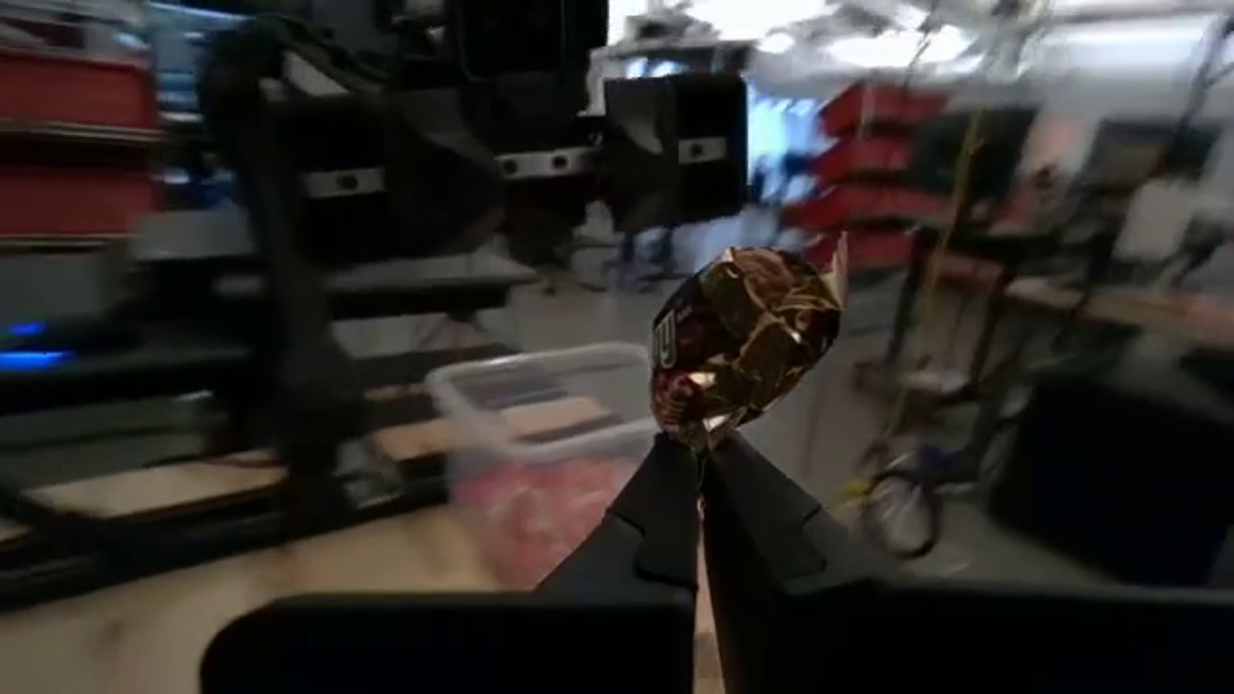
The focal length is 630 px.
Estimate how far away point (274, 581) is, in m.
0.522
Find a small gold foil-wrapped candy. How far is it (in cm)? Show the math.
Location: (747, 320)
Edges: (655, 417), (808, 265)
Apparent size = sqrt((808 - 655)^2 + (417 - 265)^2) = 216 px
Actual size: about 3.4 cm
Distance from the camera = focal length * actual size / apparent size = 630 * 3.4 / 216 = 9.9 cm
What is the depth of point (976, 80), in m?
4.048
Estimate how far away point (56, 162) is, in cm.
197.7
